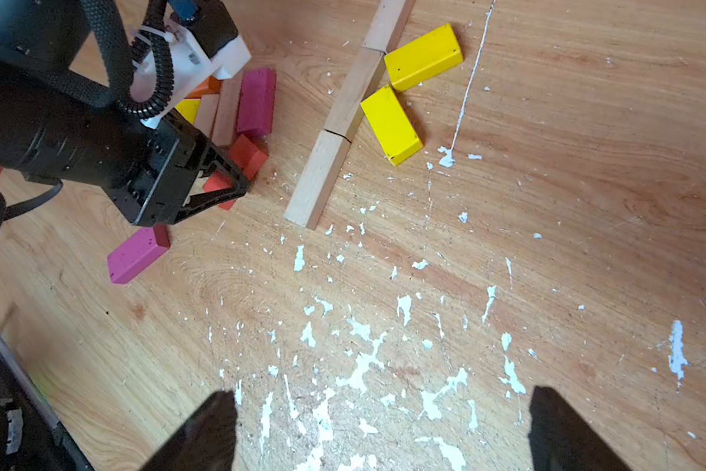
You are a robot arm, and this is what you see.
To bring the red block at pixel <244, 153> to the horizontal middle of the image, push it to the right.
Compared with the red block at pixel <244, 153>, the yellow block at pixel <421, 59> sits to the right in the photo.
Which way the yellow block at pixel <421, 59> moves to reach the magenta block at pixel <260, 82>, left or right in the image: left.
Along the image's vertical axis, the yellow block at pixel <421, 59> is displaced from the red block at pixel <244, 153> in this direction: up.
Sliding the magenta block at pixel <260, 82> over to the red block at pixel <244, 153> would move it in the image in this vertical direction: down.
